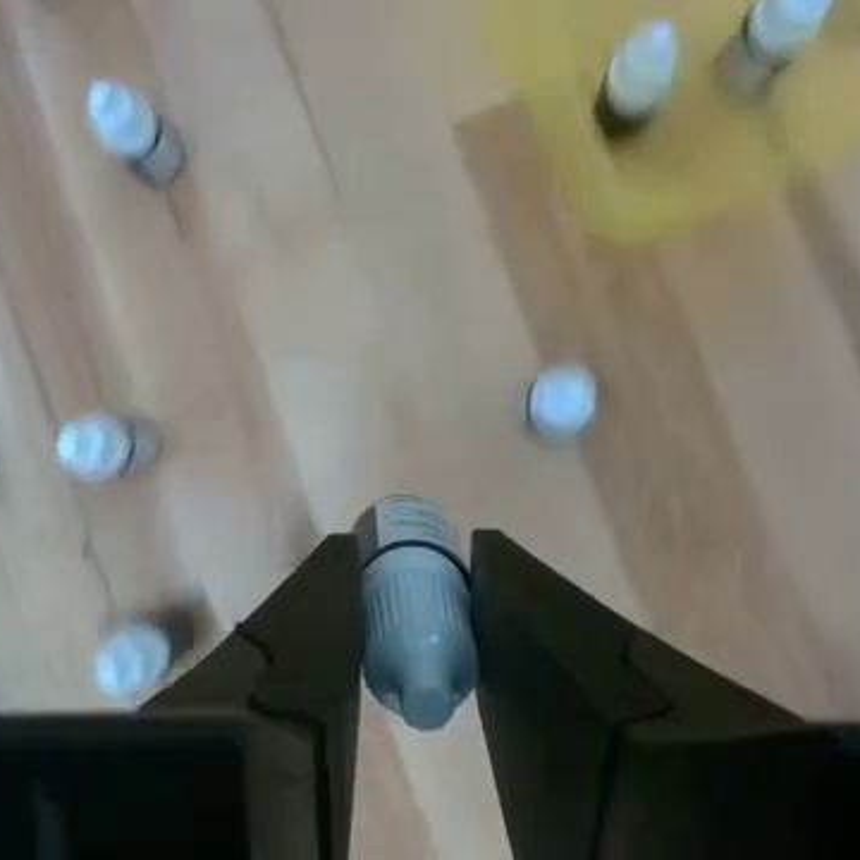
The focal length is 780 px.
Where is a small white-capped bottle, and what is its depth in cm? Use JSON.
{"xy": [137, 134], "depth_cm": 23.5}
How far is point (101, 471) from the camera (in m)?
0.227
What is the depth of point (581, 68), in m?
0.254
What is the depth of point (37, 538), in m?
0.264
